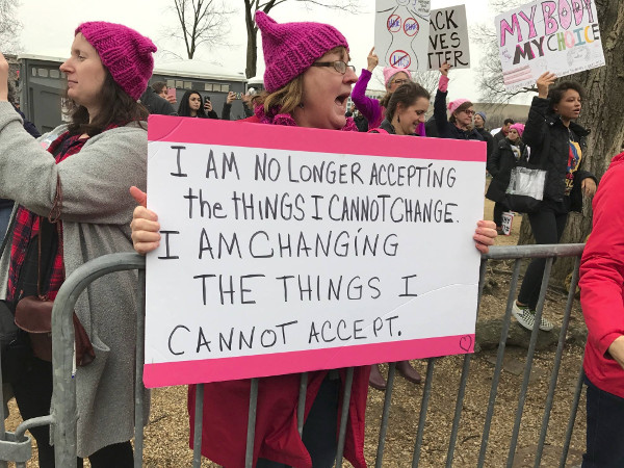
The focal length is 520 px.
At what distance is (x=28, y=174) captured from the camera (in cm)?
157

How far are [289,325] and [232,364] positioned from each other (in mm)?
190

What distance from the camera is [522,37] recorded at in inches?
161

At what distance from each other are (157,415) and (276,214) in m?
2.49

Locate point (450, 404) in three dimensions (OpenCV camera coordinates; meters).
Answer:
(0.99, 1.22, 3.75)

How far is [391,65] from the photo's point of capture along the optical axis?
16.8ft

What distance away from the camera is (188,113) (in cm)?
757

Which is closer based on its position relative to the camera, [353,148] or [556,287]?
[353,148]

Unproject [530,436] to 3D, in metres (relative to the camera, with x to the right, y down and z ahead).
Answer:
(1.43, 1.32, 3.43)

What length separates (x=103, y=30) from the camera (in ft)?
6.11

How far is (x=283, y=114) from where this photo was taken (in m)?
1.61

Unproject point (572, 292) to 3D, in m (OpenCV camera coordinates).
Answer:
(1.14, 0.26, 2.29)

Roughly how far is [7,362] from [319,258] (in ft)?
3.91

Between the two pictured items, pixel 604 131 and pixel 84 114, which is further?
pixel 604 131

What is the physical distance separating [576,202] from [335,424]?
12.1 ft

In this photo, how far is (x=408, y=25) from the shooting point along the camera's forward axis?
507cm

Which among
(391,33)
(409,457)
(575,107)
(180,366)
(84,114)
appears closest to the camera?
(180,366)

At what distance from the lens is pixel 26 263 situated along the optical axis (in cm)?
181

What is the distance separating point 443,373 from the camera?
4.11m

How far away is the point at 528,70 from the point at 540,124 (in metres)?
0.43

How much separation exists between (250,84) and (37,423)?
13.7 metres

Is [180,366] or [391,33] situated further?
[391,33]

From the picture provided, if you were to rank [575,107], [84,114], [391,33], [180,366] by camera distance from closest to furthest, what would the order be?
[180,366]
[84,114]
[575,107]
[391,33]
